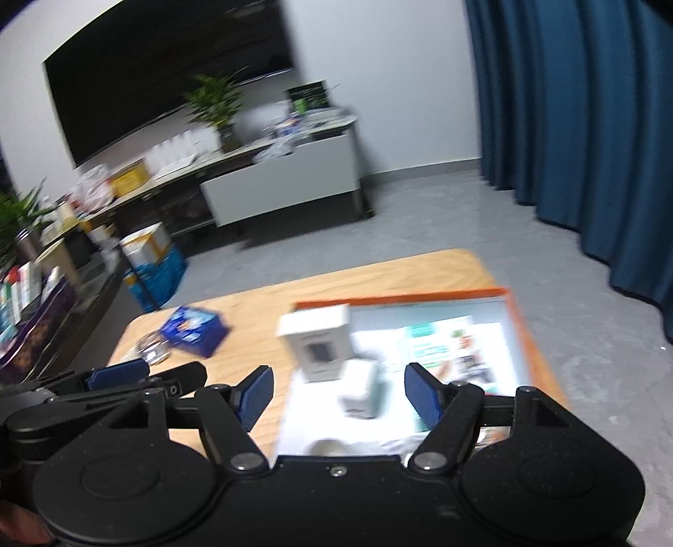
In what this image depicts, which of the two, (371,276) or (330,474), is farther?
(371,276)

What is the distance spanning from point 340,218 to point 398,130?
0.607 m

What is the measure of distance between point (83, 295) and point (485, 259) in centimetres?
119.0

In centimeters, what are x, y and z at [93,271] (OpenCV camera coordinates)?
(-59.2, -5.6, 57.7)

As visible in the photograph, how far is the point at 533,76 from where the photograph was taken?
859 millimetres

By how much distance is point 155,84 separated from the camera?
111.2 centimetres

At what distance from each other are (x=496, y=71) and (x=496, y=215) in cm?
70.0

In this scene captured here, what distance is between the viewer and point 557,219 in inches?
41.90

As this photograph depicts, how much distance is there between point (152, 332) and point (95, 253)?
1.638 feet

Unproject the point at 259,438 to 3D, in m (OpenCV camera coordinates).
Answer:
(-0.077, 0.139, 0.272)

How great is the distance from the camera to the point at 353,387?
251mm

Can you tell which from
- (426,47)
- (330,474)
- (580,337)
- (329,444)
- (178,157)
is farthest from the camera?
(178,157)

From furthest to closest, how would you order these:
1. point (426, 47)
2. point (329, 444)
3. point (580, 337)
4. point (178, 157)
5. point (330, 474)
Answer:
1. point (178, 157)
2. point (426, 47)
3. point (580, 337)
4. point (329, 444)
5. point (330, 474)

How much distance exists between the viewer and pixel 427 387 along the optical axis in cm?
10.4

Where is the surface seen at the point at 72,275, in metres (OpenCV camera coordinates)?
(-0.639, -0.045, 0.543)

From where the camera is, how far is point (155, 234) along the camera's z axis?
47.82 inches

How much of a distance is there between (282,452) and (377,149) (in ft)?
5.388

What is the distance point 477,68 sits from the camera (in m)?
1.116

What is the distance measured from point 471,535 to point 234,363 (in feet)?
1.171

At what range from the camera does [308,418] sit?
27.9 cm

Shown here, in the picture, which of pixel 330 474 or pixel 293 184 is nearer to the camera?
pixel 330 474

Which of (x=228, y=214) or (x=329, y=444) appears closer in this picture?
(x=329, y=444)

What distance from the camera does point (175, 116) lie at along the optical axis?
1275 millimetres
